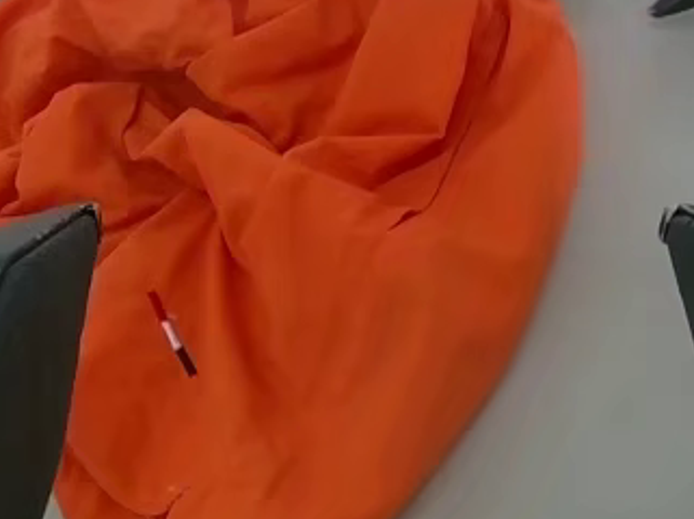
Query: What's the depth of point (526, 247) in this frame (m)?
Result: 0.274 m.
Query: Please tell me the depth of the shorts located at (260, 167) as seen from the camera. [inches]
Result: 12.6 in.
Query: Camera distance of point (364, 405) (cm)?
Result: 26.9 cm.
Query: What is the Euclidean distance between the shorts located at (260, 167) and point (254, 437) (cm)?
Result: 10.1 cm.
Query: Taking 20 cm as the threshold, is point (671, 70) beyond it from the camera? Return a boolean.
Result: True
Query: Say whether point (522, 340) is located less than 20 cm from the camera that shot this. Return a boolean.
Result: False
